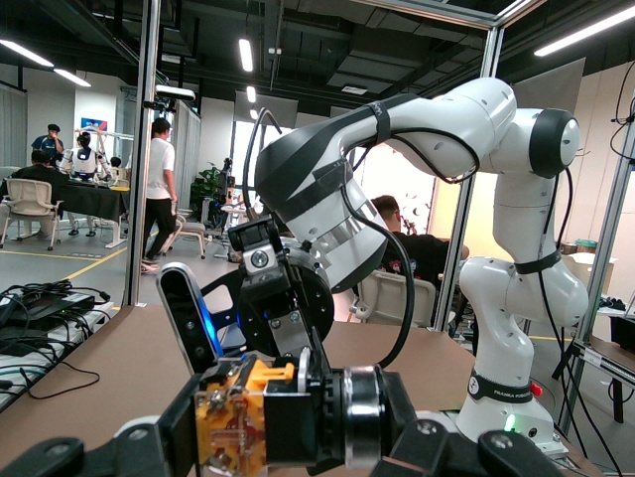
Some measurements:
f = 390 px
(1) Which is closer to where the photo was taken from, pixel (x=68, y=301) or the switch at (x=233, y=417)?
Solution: The switch at (x=233, y=417).
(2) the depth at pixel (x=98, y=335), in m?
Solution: Around 1.096 m.
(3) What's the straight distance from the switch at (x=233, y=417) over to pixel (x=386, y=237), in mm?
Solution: Around 339 mm.
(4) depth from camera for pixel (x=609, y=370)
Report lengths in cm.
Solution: Around 153.3 cm.
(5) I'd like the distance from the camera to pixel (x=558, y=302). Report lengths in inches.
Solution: Around 27.8 in.
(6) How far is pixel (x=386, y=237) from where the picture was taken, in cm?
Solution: Around 44.3 cm.
